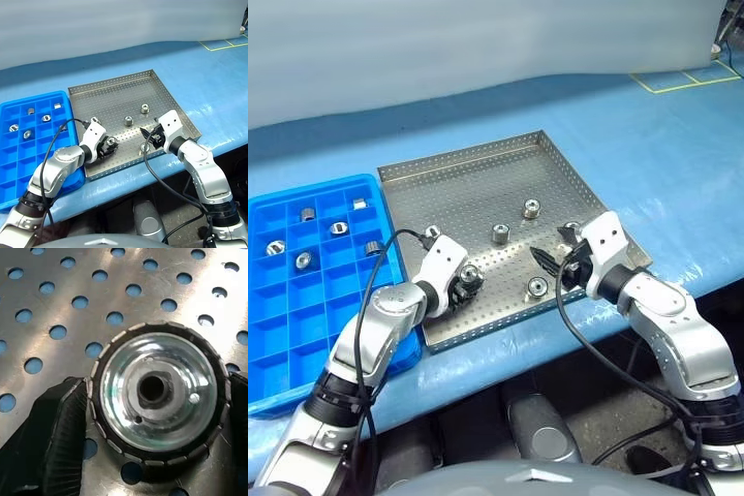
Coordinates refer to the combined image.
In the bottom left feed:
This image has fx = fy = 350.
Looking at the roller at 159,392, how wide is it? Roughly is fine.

The roller at 159,392: about 4 cm.

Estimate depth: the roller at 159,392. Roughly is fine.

The roller at 159,392 sits about 10 cm away.

